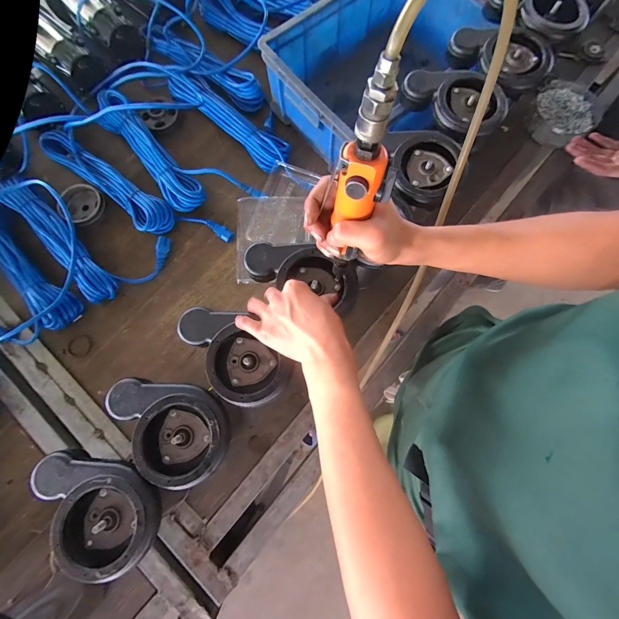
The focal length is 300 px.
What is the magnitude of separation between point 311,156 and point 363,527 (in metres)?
0.695

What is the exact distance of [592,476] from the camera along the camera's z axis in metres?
0.203

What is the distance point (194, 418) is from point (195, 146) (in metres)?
0.623

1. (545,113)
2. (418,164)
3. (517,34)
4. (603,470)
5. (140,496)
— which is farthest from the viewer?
(545,113)

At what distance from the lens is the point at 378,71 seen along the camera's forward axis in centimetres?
18.6

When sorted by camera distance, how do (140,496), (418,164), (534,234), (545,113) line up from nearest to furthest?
(534,234) → (140,496) → (418,164) → (545,113)

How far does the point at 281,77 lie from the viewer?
1.912 feet

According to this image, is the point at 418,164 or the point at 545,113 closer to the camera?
the point at 418,164

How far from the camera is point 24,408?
59.5 cm

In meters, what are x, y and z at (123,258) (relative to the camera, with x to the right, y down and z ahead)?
(-0.405, -0.112, 0.664)

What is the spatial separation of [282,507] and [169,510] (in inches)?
7.84

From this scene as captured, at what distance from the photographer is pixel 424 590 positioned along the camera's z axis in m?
0.201

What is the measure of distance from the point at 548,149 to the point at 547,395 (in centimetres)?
70.3

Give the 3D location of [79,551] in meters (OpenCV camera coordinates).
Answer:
(-0.279, 0.293, 0.369)

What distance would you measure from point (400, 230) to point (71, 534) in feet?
1.735

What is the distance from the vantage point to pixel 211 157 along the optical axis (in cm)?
71.4

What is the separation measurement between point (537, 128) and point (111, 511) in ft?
3.399

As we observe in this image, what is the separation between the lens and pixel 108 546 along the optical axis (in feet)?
1.241

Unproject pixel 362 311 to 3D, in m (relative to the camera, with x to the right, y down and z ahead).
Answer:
(0.102, 0.003, 0.590)

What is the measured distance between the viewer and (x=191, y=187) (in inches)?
25.25

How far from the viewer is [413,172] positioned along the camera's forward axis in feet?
1.564

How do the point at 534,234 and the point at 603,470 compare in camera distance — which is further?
the point at 534,234

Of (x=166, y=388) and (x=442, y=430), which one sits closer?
(x=442, y=430)
